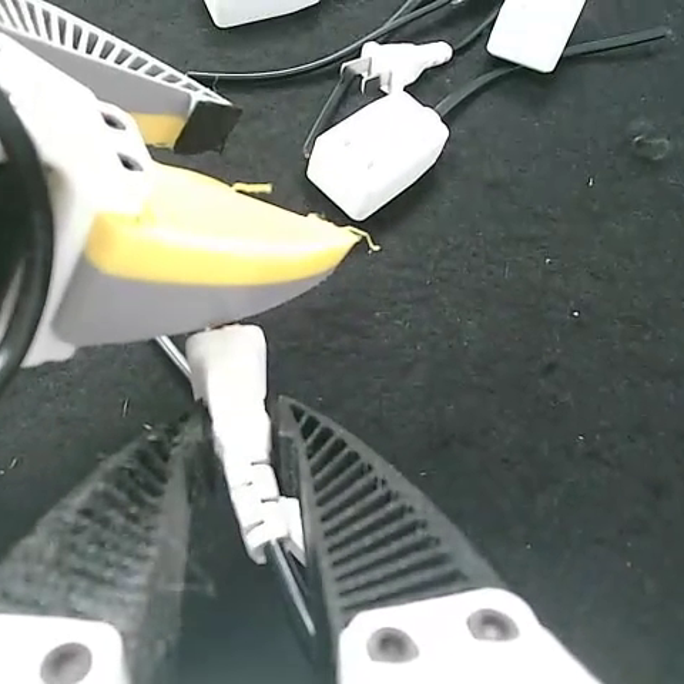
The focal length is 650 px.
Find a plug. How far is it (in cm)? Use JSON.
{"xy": [376, 153], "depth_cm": 22.4}
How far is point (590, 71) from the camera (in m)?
0.28
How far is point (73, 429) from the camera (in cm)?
19.6
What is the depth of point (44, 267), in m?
0.09
